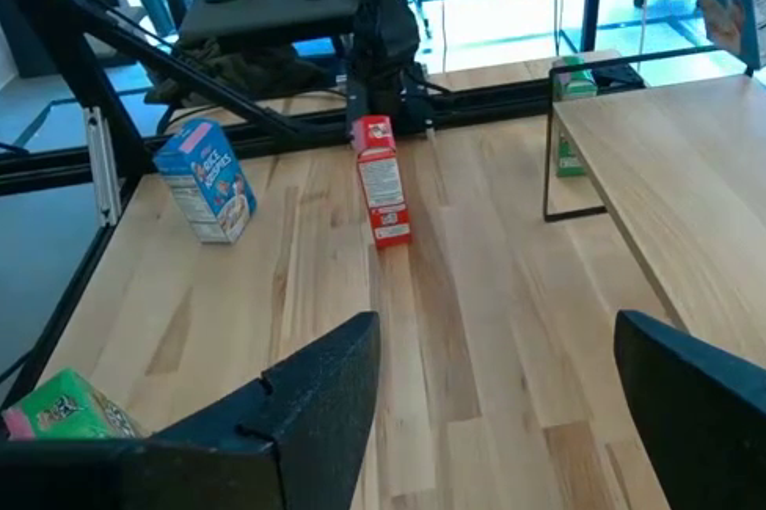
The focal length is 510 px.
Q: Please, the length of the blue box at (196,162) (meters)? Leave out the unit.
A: 0.133
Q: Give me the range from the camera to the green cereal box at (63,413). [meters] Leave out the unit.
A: 0.308
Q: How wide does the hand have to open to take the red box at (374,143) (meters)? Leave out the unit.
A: 0.038
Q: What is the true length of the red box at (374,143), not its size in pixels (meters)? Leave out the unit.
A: 0.139
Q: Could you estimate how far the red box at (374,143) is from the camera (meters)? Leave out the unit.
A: 0.499
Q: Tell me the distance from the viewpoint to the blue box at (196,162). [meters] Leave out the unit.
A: 0.532
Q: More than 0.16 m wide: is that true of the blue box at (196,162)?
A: No
